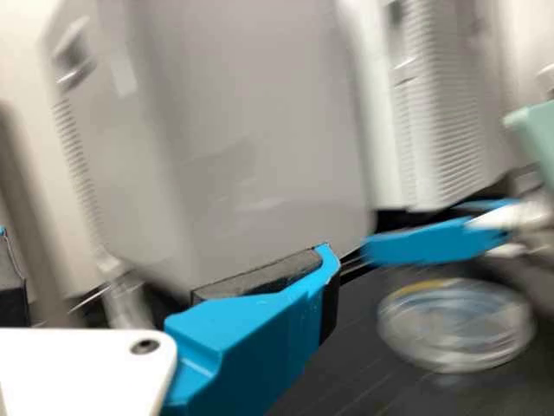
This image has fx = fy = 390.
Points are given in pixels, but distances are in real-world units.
Input: Judging from the image, how far is the spot at (x=442, y=252) from the spot at (x=151, y=295)? Roughly is fine.
Output: approximately 13 inches
Input: Is the spot at (x=447, y=254) nearer to the point the photo was taken from than the spot at (x=151, y=295)?
Output: yes
Input: From this vantage point, how far off is the spot at (x=442, y=252)? Roughly is fine.
Output: approximately 15 inches
Input: Please compute the straight-line distance between the spot at (x=459, y=228) and the spot at (x=447, y=254). Roughly is fine.
Output: approximately 1 inch
Input: The spot at (x=459, y=228): more than 9 inches from the lens or not?
Output: yes
